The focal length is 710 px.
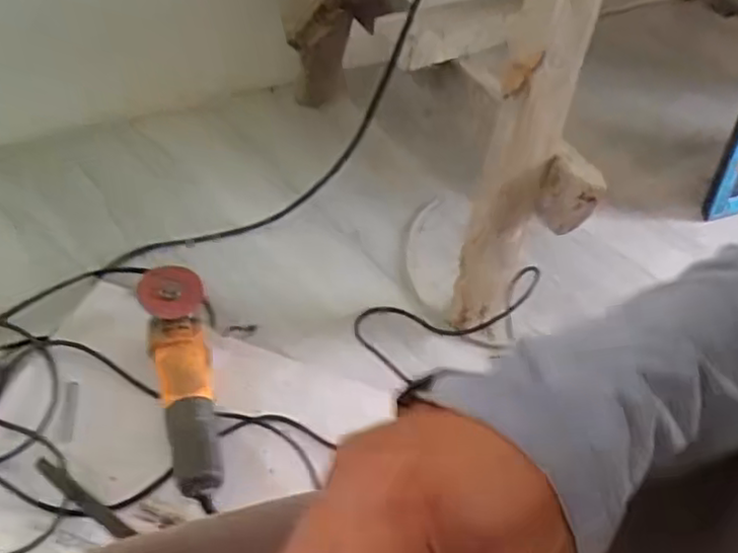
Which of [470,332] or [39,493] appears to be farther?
[470,332]

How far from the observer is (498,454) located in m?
0.21

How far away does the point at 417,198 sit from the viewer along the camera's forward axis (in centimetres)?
118.5

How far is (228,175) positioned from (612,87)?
847 mm

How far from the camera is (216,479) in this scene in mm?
789

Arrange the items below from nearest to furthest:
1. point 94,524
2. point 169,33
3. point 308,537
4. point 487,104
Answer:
point 308,537, point 94,524, point 487,104, point 169,33

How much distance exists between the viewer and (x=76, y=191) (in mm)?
1039

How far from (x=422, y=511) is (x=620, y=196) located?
165.7cm

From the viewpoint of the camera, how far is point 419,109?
3.443ft

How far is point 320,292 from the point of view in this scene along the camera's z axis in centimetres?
104.6

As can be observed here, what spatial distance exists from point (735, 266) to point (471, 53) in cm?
80.3

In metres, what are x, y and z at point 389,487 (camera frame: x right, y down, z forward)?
(0.006, 0.060, 0.202)

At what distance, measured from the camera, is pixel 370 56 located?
1.33 m

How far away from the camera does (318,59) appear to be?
4.091 feet

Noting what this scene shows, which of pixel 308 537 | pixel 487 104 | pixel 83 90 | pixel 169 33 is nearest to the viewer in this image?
pixel 308 537

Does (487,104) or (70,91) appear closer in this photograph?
(487,104)

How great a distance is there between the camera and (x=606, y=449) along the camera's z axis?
0.22 meters

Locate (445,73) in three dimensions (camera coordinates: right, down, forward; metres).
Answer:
(0.110, -0.291, 1.013)

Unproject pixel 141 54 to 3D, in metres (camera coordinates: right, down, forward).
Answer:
(-0.452, -0.442, 1.407)

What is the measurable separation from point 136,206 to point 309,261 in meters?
0.28

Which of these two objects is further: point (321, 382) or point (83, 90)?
point (83, 90)

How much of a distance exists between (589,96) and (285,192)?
2.288 ft

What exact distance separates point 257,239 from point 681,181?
1.17m
